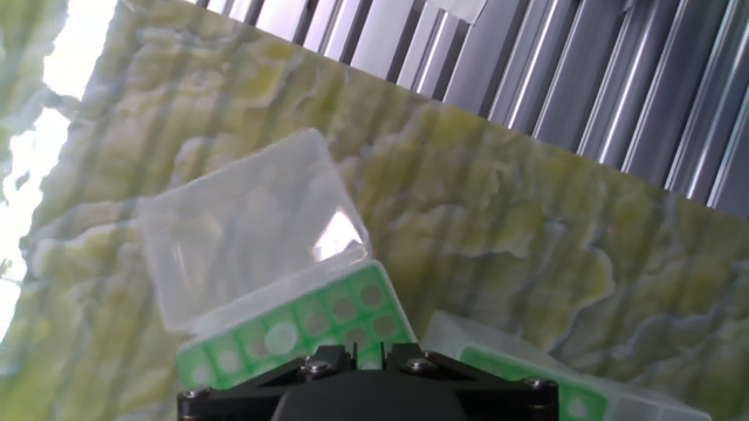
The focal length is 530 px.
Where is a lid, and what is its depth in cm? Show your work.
Pixel: (255, 235)
Edge pixels: (154, 279), (347, 192)
Size in the image = sqrt((347 - 154)^2 + (279 - 192)^2) = 212 px
True size: about 16.5 cm
Distance = focal length * true size / size in the image = 530 * 16.5 / 212 = 41.2 cm
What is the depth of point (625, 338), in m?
0.43
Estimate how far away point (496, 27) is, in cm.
42.9
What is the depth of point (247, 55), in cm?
41.6
